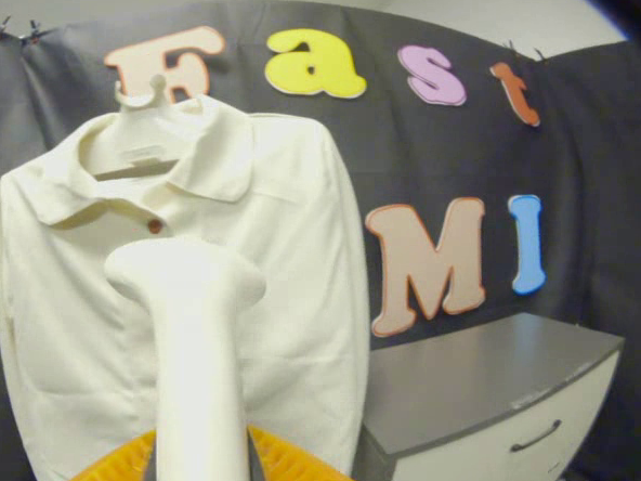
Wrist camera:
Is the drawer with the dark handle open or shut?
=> The drawer is shut.
Give me the range from the camera to the surface at [480, 341].
=> About 597 mm from the camera.
Can you see whether the grey-topped white cabinet located at [483, 391] or the cream collared shirt located at [50, 315] is farther from the camera?
=> Farther: the grey-topped white cabinet
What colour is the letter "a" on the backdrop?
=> Yellow
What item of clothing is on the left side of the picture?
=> Shirt
